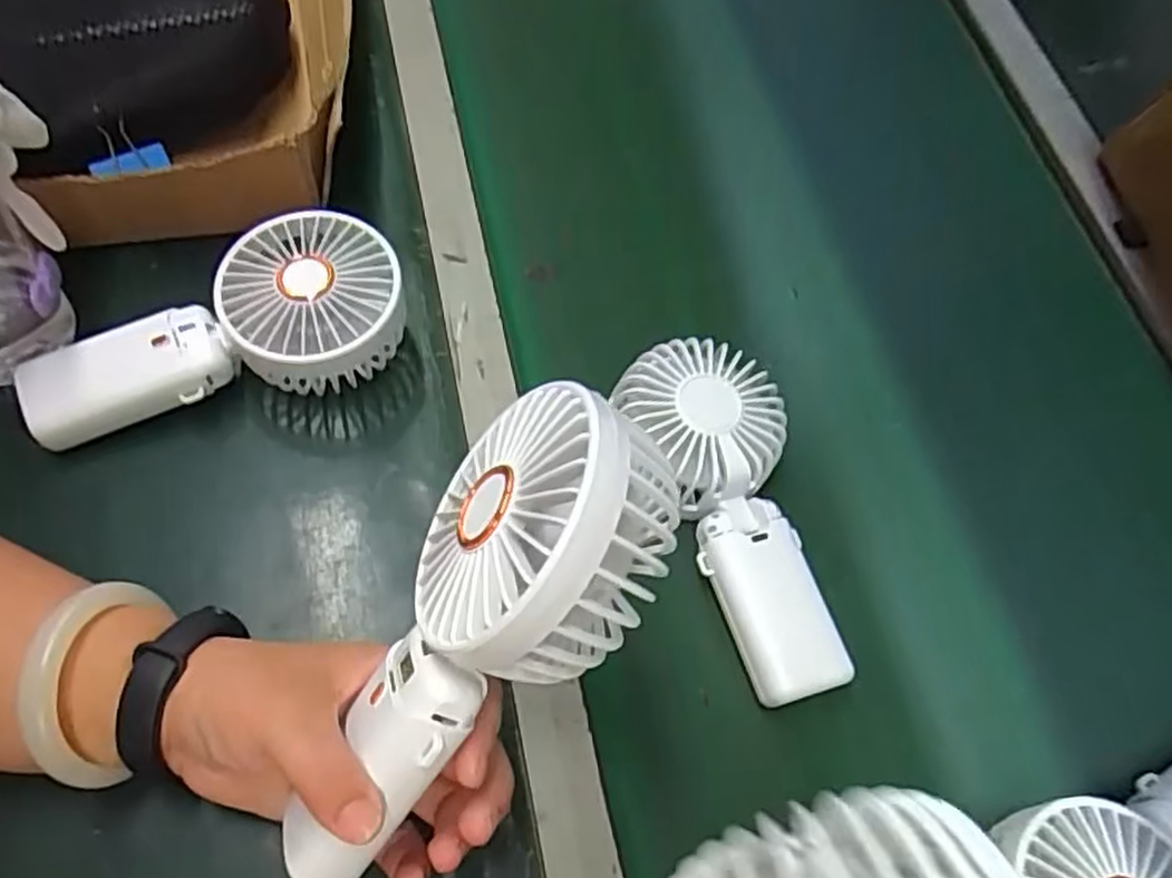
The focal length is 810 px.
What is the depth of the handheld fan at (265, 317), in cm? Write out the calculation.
Endpoints: (14, 372), (403, 285)
Actual size ≈ 19.6 cm
Apparent size = √((403 − 14)² + (372 − 285)²) = 399 px
Depth = focal length × actual size ÷ apparent size = 810 × 19.6 ÷ 399 = 39.8 cm
